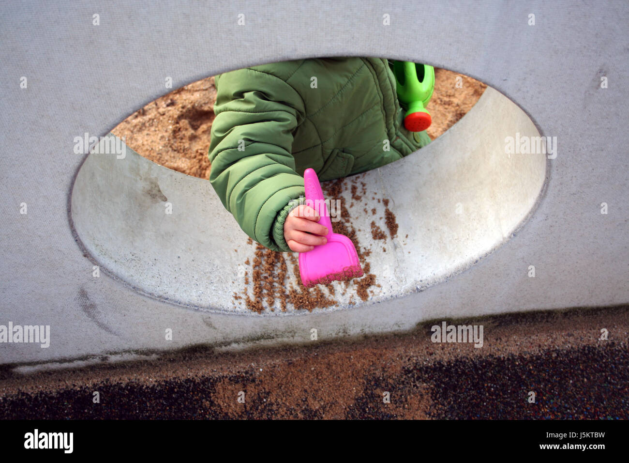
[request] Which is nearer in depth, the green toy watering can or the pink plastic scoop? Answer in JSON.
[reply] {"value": "pink plastic scoop"}
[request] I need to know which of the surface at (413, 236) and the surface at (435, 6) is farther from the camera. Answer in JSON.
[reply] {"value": "surface at (413, 236)"}
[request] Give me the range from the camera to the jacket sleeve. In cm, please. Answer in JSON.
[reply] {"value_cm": 95.7}
